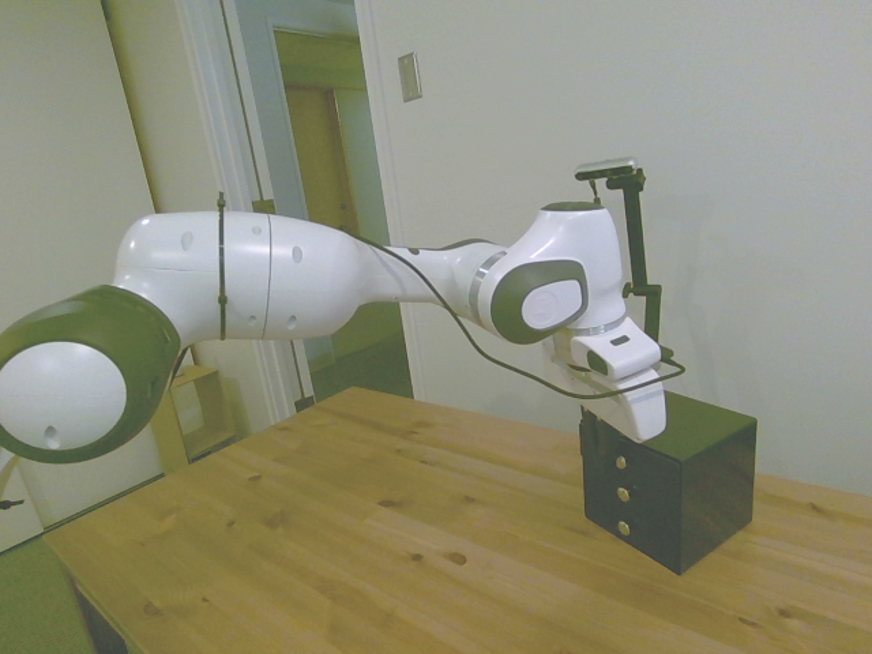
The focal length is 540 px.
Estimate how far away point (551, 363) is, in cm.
71.7
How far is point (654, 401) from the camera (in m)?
0.561
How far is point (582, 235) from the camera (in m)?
0.546
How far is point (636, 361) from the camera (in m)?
0.553
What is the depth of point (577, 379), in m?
0.663
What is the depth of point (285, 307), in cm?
42.9
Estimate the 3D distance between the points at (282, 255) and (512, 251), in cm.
23.8
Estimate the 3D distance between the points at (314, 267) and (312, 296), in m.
0.023
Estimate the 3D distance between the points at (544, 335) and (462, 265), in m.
0.126
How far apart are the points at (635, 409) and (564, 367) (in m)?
0.142
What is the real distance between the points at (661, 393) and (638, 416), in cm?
3.5
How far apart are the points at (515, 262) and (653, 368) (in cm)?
18.9
